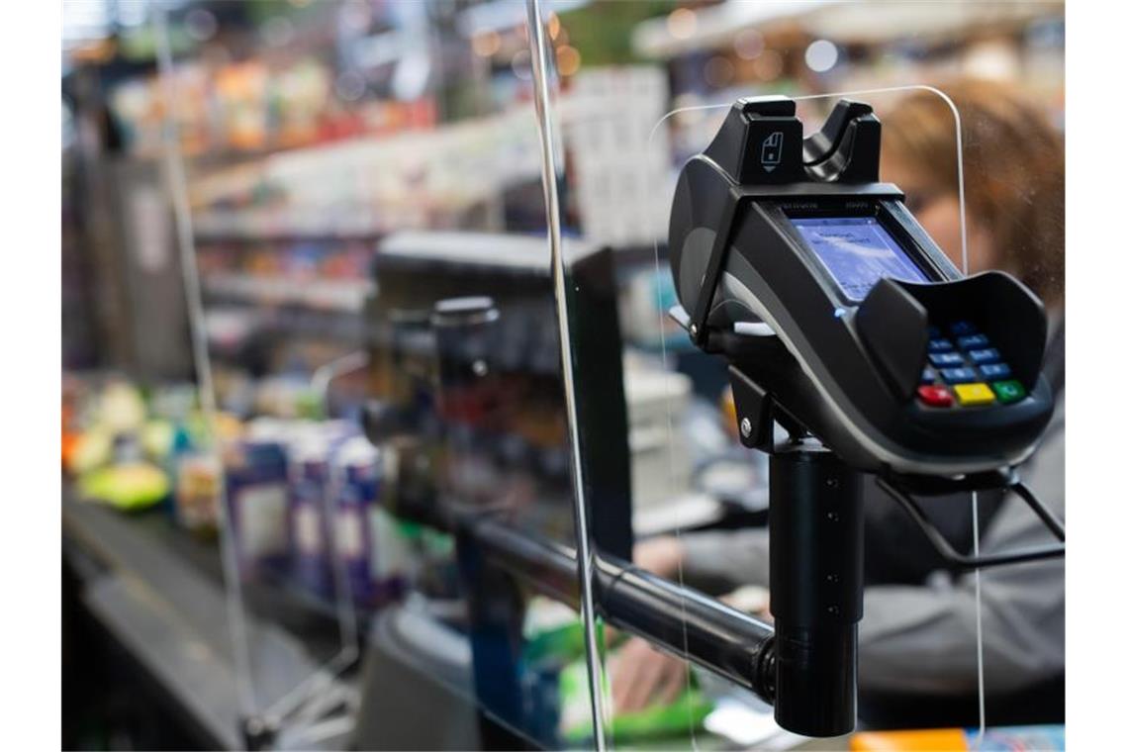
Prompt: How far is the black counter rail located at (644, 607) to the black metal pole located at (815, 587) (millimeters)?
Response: 153 mm

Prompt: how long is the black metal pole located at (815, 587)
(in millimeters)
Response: 139 mm

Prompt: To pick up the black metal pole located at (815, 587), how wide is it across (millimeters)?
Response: 42 mm

